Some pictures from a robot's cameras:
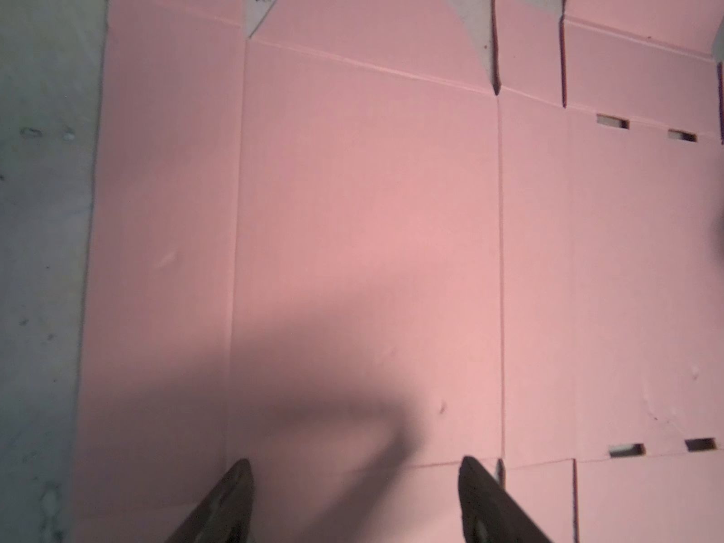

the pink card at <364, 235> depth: 11.6 centimeters
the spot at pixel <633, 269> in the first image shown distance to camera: 15.3 centimeters
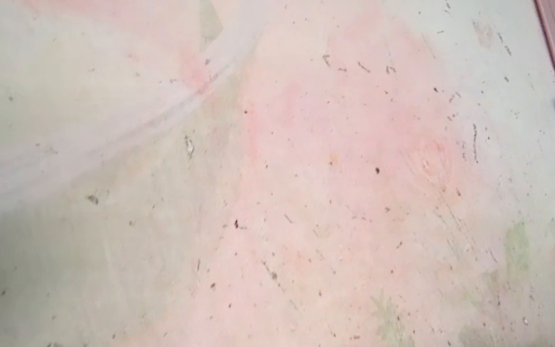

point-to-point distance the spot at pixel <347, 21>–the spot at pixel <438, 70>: 8.8 centimeters
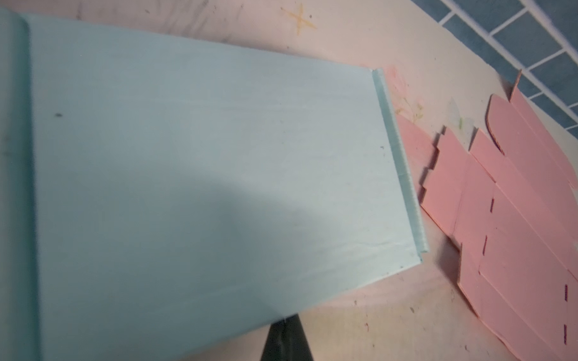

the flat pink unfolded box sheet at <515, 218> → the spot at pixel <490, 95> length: 14.5 centimeters
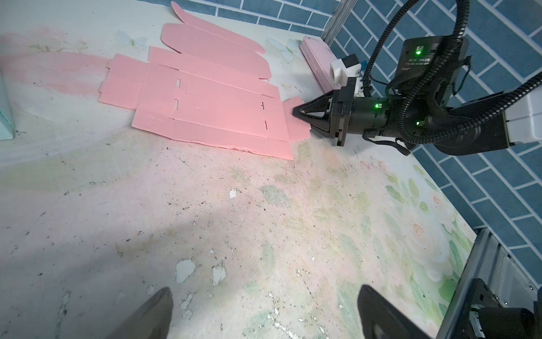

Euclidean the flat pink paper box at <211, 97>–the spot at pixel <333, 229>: 28.6 centimeters
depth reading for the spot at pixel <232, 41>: 42.4 centimeters
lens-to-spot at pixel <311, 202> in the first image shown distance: 11.2 centimeters
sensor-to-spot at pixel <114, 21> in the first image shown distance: 10.2 centimeters
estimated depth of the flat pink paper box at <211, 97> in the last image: 32.1 centimeters
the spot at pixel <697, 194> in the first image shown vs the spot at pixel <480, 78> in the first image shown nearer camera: the spot at pixel <480, 78> in the first image shown
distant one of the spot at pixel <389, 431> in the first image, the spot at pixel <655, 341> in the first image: the spot at pixel <655, 341> in the first image
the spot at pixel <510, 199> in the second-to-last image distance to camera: 24.3 centimeters
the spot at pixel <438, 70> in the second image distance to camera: 34.7 centimeters
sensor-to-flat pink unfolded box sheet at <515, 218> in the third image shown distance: 23.8 centimeters
